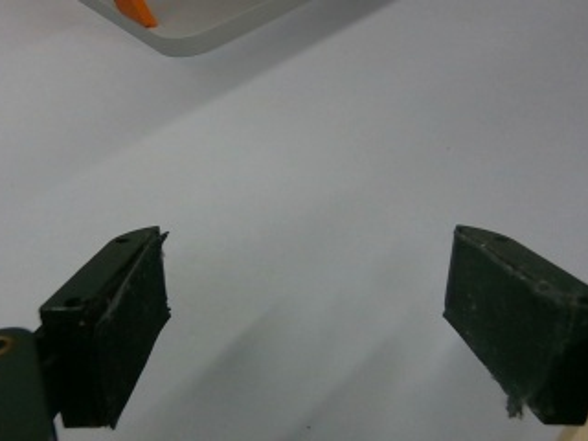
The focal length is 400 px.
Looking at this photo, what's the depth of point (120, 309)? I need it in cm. Roughly 7.1 centimetres.
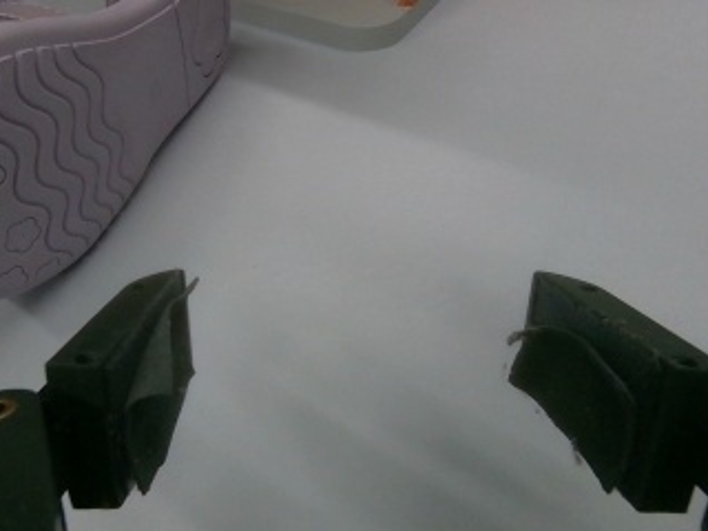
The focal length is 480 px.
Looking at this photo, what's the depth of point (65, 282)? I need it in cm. Roughly 15.8 centimetres.
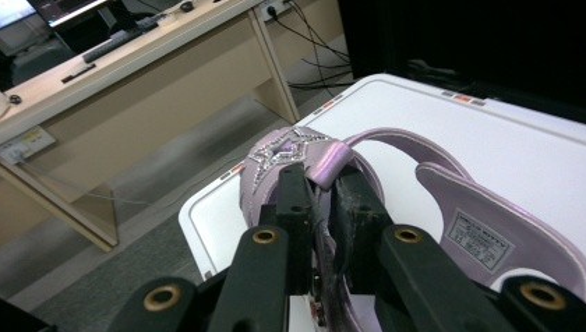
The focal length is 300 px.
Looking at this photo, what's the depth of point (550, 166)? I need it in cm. Roughly 17.8 centimetres.
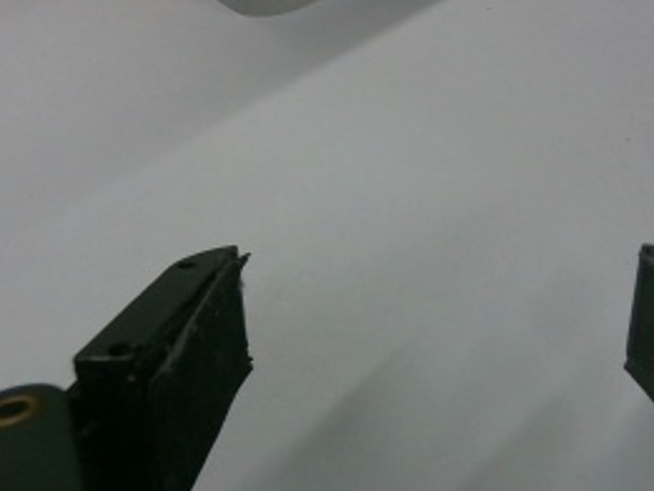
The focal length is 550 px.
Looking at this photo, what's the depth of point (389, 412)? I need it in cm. Roughly 12.4 centimetres.
